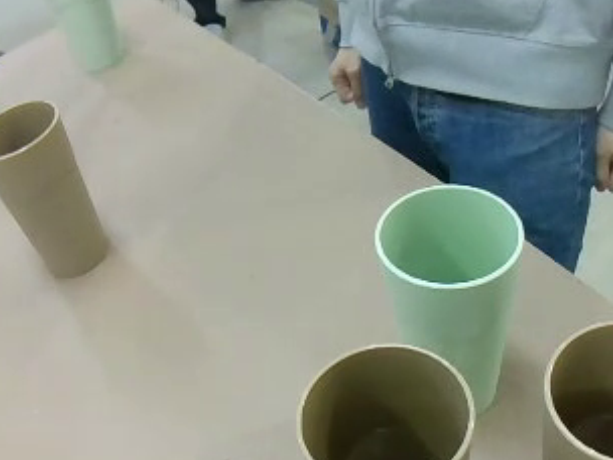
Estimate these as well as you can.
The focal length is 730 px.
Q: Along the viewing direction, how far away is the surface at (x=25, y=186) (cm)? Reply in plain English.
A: The camera sees the surface at (x=25, y=186) at a depth of 60.0 cm.
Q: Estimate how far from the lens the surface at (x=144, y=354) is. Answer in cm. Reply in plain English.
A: Judging by eye, the surface at (x=144, y=354) is 60.8 cm from the camera.
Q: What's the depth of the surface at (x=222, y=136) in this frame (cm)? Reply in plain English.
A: Looking through the camera, the surface at (x=222, y=136) is about 82.7 cm away.
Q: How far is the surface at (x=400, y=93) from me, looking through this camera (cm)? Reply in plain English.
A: Along the camera's viewing axis, the surface at (x=400, y=93) is 94.8 cm out.
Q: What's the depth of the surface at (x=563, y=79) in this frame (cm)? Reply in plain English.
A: The surface at (x=563, y=79) sits 76.1 cm from the camera.
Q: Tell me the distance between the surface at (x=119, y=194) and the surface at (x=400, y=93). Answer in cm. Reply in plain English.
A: Between the surface at (x=119, y=194) and the surface at (x=400, y=93), the distance is 39.4 cm.
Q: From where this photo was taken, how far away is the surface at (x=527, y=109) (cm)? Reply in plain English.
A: Seen from the camera, the surface at (x=527, y=109) lies at a depth of 81.0 cm.
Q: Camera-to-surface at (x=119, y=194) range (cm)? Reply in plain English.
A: The depth of the surface at (x=119, y=194) is 78.1 cm.
